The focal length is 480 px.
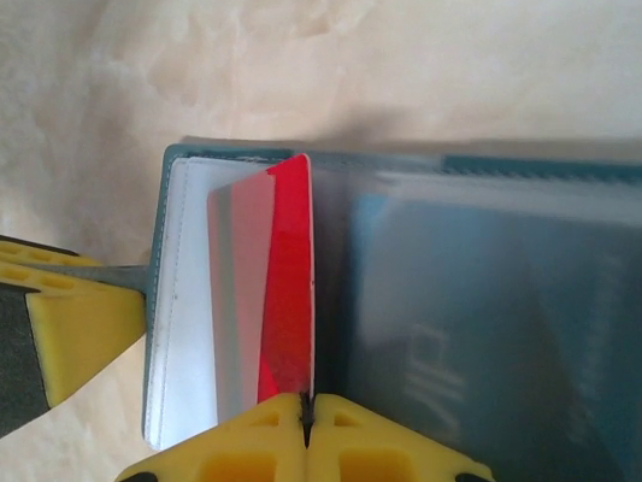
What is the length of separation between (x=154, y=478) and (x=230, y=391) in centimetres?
6.7

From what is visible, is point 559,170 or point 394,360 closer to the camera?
point 559,170

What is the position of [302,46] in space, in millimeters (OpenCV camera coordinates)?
(-5, -50, 122)

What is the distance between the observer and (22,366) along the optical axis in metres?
0.13

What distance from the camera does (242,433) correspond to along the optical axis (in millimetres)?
74

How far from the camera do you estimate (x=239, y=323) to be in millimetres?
124

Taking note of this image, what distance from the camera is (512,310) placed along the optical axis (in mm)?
86

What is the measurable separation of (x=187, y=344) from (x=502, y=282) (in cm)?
9.6

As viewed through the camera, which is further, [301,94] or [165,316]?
[165,316]

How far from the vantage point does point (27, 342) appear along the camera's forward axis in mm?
130

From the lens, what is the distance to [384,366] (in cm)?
10.3

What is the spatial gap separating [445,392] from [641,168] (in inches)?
2.05

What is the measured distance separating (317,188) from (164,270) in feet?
0.21

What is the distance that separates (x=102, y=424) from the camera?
0.20m

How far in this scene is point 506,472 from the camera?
0.09 m

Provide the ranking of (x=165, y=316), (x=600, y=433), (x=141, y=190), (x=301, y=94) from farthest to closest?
(x=141, y=190) > (x=165, y=316) > (x=301, y=94) > (x=600, y=433)

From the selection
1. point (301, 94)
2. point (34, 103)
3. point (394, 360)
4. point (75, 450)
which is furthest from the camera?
point (34, 103)

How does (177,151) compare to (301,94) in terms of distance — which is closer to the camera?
(301,94)

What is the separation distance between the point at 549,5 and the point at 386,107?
36 millimetres

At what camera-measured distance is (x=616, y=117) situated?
76 mm

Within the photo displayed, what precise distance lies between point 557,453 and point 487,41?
0.245 feet

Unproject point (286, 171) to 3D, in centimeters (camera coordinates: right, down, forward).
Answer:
(-0.8, -1.6, 10.9)

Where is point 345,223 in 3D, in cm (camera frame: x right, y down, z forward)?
(0.6, -0.4, 11.1)
